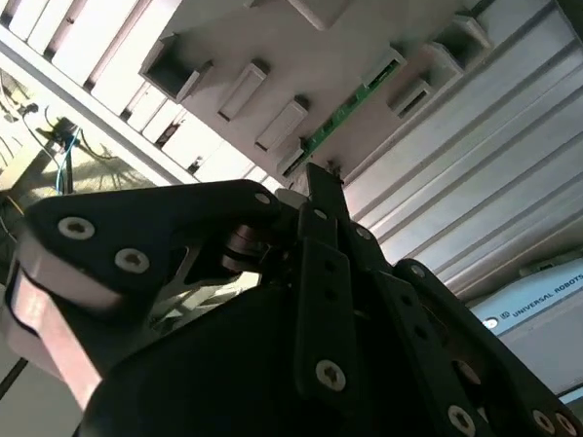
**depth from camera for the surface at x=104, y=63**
13.4 inches

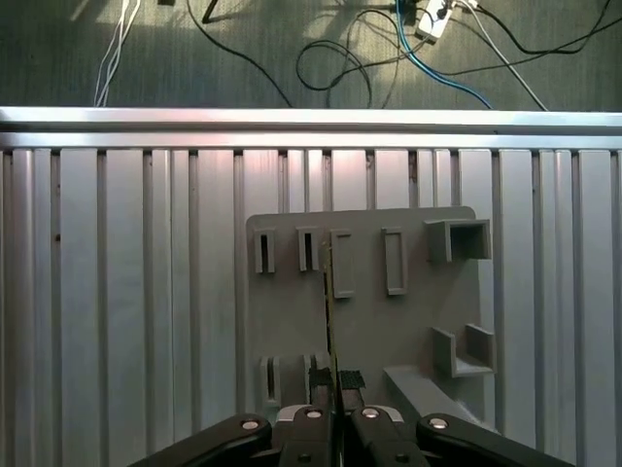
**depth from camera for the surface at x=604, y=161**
14.3 inches

